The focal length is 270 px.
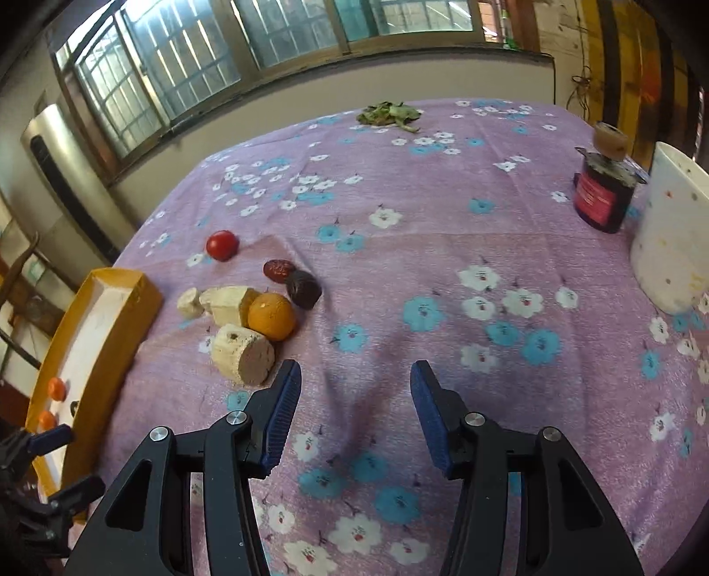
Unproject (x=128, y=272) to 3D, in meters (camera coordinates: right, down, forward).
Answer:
(-0.273, -0.028, 0.248)

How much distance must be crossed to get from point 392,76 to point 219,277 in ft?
3.645

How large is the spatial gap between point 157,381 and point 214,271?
0.407ft

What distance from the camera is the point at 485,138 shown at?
293 millimetres

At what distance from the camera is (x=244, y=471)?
61mm

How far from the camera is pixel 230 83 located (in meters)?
1.037

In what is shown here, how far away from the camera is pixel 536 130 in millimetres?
288

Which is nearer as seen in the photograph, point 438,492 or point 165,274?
point 438,492

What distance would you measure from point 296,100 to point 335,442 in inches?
50.73

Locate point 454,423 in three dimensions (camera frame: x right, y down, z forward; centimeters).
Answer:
(3.2, 4.0, 7.4)

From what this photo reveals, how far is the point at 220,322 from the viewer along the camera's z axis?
18.2 centimetres

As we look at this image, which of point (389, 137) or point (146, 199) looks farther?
point (146, 199)

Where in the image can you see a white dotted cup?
(673, 240)

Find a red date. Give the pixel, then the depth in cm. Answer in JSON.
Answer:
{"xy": [278, 270], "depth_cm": 20.2}

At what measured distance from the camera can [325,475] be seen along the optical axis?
0.390 feet

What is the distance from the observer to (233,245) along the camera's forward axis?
252 mm

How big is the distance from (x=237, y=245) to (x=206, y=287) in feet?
0.175

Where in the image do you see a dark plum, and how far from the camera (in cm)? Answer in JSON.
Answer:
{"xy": [304, 288], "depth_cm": 17.7}

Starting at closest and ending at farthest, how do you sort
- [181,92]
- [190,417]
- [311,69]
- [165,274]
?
[190,417], [165,274], [311,69], [181,92]

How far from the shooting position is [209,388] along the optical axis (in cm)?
16.8
